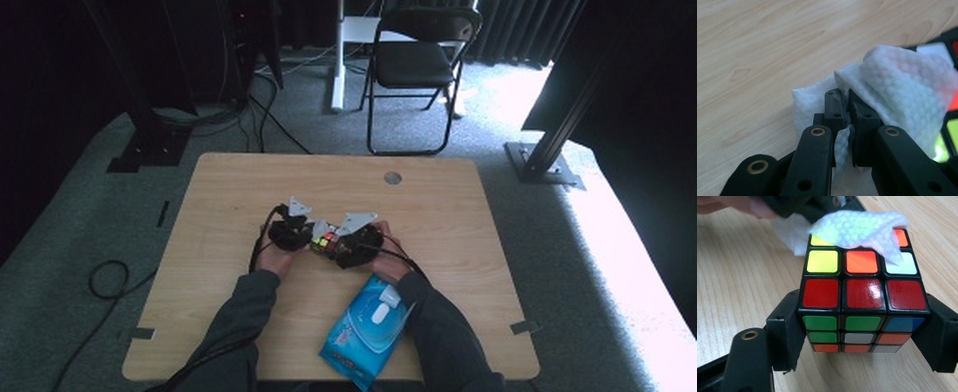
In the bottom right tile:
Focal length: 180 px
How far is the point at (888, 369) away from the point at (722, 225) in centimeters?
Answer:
21.1
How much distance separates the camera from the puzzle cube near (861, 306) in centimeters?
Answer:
6.5
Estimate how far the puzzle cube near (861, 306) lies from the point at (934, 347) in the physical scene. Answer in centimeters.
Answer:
3.3
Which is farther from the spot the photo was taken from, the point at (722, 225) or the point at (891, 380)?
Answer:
point at (722, 225)
